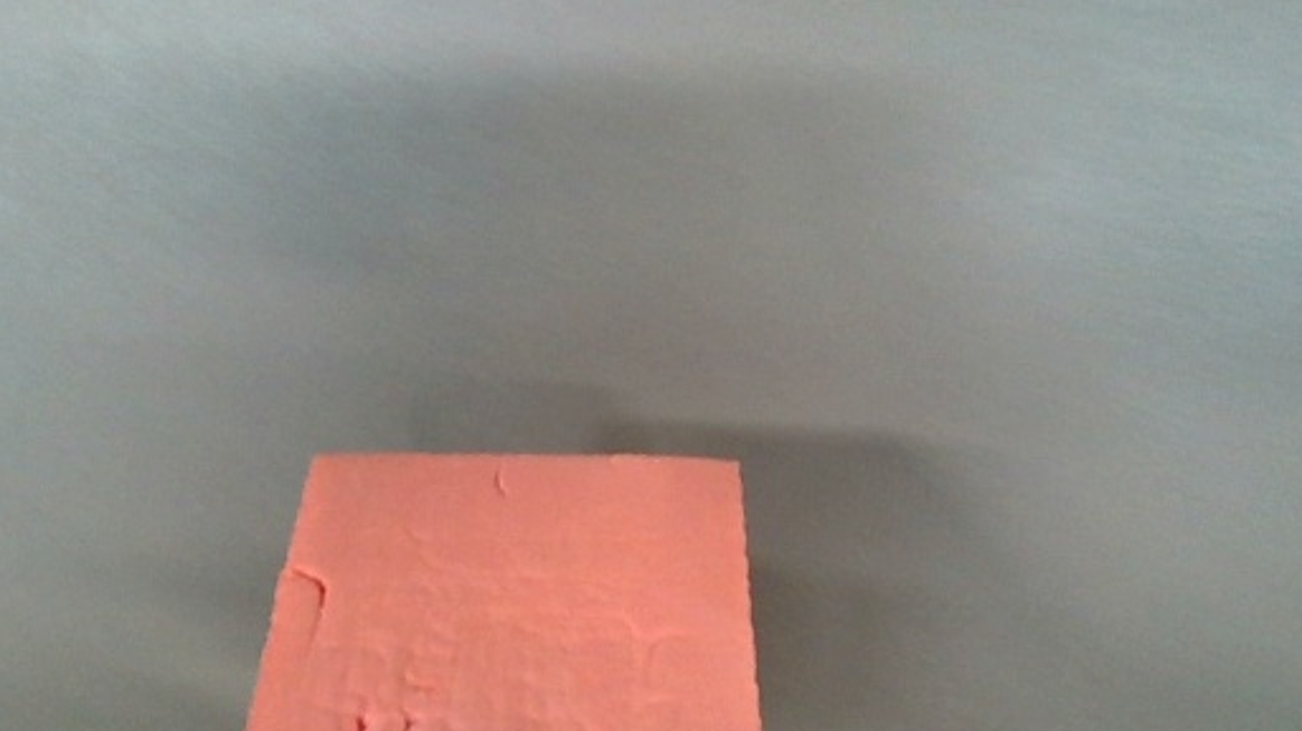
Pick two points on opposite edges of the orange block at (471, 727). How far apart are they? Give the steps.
True size ≈ 6.0 cm
Endpoints: (251, 725), (761, 730)
Size in the image = √((761 - 251)² + (730 - 725)²) = 510 px
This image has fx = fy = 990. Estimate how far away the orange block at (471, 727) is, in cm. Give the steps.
Depth = focal length · true size / size in the image = 990 · 6.0 / 510 = 11.6 cm
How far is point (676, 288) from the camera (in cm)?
18.5
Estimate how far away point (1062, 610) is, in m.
0.184
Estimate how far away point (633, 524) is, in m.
0.134
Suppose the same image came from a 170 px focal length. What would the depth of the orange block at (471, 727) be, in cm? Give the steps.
Depth = focal length · true size / size in the image = 170 · 6.0 / 510 = 2.0 cm
